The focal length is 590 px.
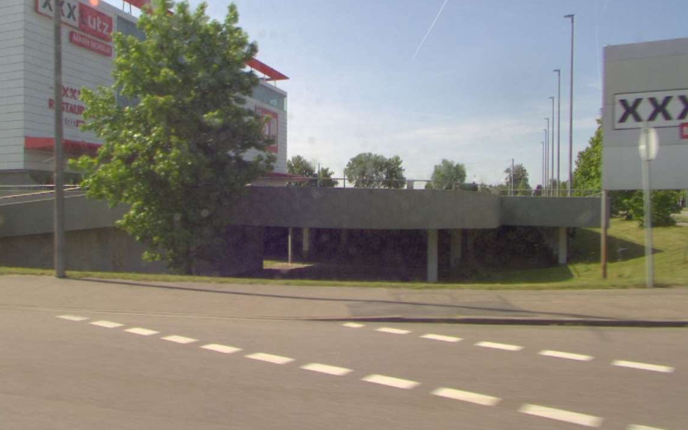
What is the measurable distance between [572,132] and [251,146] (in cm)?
3311

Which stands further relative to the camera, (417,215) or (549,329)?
(417,215)

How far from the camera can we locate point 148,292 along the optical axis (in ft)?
34.7

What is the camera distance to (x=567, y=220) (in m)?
27.1

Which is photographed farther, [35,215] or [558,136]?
[558,136]

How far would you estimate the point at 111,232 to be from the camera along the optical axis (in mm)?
21974

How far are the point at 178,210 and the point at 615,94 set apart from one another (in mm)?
13484

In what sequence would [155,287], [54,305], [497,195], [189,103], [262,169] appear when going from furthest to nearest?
[497,195], [262,169], [189,103], [155,287], [54,305]

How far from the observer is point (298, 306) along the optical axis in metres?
9.61

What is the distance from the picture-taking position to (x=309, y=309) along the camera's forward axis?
30.3 ft

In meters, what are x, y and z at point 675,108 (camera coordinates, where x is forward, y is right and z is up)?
(18.49, 9.47, 2.96)

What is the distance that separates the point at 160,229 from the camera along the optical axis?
15.6m

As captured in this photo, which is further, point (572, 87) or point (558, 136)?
point (558, 136)

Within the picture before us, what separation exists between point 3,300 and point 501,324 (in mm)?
8215

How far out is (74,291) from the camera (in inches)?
417

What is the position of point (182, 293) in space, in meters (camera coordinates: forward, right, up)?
(10.52, -2.99, -1.39)

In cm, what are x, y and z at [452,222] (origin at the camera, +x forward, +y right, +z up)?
(2060, 360, -23)

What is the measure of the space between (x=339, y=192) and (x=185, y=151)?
5.90m

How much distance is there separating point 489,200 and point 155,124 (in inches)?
488

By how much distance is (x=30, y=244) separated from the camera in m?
23.2

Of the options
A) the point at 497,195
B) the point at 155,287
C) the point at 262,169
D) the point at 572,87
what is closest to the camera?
the point at 155,287

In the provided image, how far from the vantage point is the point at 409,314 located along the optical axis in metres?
8.90

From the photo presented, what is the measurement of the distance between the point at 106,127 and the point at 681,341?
15.4m
